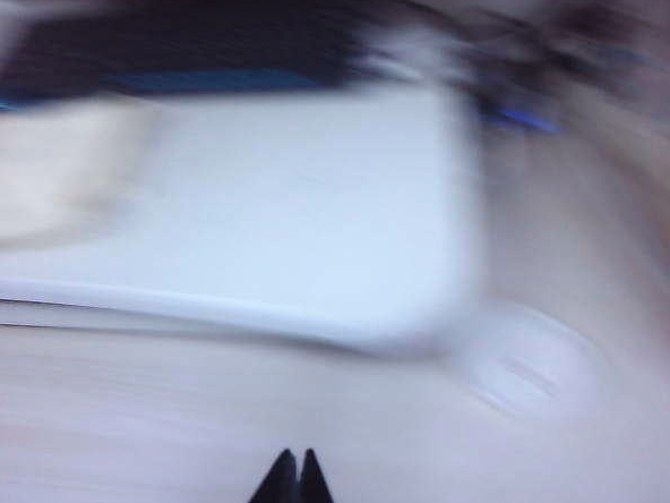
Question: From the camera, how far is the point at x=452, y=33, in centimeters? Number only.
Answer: 53.8

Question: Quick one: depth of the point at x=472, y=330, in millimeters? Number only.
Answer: 308

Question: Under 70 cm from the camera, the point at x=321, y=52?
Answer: Yep.

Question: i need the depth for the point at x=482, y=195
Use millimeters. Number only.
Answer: 419

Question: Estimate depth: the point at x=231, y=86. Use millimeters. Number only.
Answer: 469

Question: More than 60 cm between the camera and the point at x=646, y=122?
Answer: Nope.

